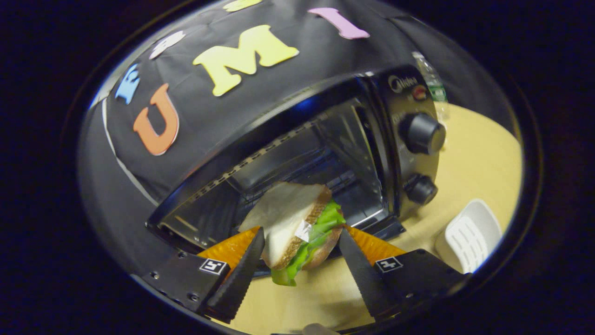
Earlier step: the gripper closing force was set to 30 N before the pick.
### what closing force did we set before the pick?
The closing force was set to 30 N.

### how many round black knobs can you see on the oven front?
Two knobs

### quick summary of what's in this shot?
A gripper with two orange-and-black fingers is at a sandwich with lettuce in front of an open toaster oven, with colorful letters on a black backdrop behind it.

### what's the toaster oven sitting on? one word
Table

### How far is the sandwich seen at [288, 210] from where the picture was taken? A rough figure will do. Use a full sentence.
The z-distance from the camera to the sandwich seen at [288, 210] is 6 inches.

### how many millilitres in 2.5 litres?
2500 mL

